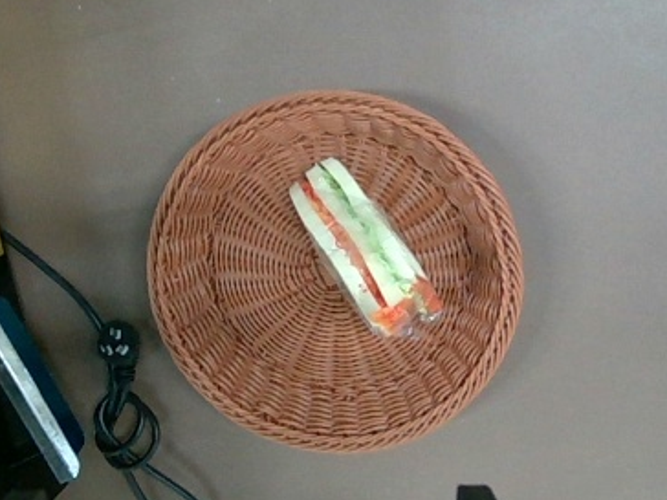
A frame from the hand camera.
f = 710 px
Input: Camera-to-sandwich range (cm)? A rough figure will do. Reply in plain English. If something is missing from the image, reply null.
Output: It's about 49 centimeters away.
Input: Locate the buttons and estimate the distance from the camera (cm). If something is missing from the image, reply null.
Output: null
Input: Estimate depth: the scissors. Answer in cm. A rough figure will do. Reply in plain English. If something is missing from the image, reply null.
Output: null
